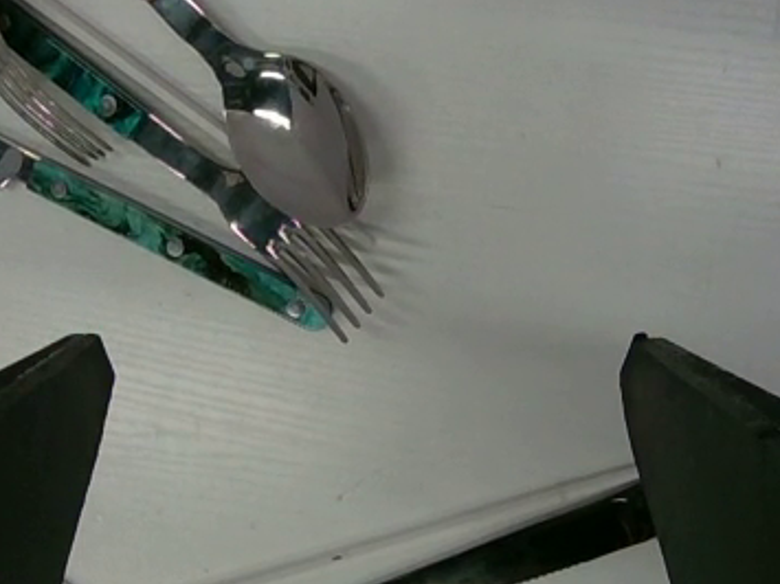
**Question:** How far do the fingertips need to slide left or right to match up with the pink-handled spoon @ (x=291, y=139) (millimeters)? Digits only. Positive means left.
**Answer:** 21

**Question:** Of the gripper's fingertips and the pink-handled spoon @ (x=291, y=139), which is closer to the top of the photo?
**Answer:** the pink-handled spoon @ (x=291, y=139)

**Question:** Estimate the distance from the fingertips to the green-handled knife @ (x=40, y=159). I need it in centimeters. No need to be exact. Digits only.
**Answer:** 19

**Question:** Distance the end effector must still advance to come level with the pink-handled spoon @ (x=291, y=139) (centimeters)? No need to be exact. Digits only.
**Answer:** 11

